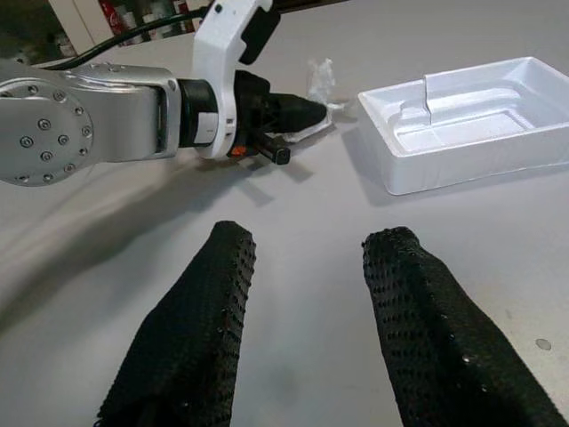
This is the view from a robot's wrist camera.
**From the camera, how far is pixel (425, 292)? A rough figure will do.**
~7 centimeters.

**Identify the one closer to the camera: pixel (550, 329) or pixel (479, 176).**
Pixel (550, 329).

**From this vantage point, how far off is pixel (207, 50)? A rough figure will do.**
~24 centimeters.

**Is pixel (189, 104) less than 10 centimeters out from the lens? Return a boolean.**
False

**How far away does pixel (508, 119) sit from the point where this was shot? A rough figure will do.**
~28 centimeters.

**Please tell me the depth of pixel (339, 185) as seen from the camera. A rough figure will do.**
~25 centimeters.

